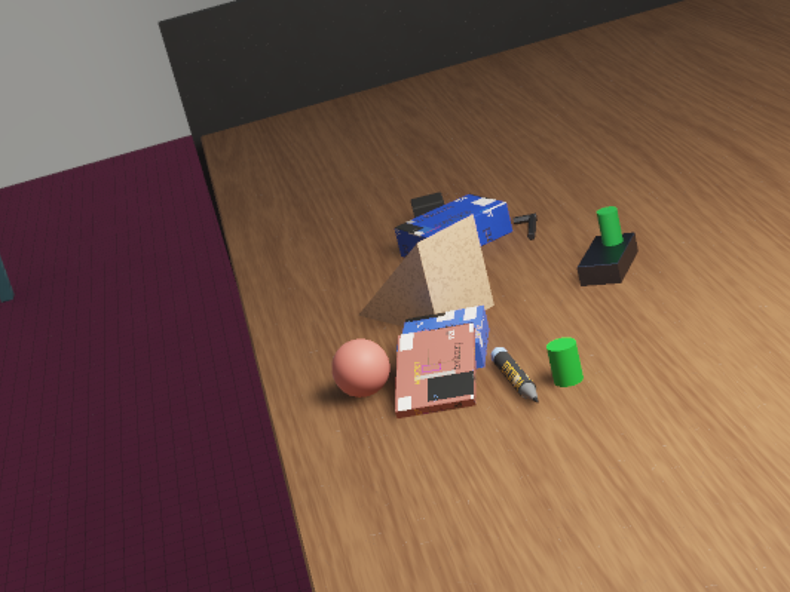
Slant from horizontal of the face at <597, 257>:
1 degree
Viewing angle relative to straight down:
69 degrees
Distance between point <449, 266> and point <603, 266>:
123mm
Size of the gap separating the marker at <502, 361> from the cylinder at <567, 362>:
15mm
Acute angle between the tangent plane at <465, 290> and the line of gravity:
0 degrees
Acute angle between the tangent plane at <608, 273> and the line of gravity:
0 degrees
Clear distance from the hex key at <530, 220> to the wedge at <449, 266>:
112mm
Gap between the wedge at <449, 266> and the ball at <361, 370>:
76mm
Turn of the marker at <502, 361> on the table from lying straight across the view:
77 degrees
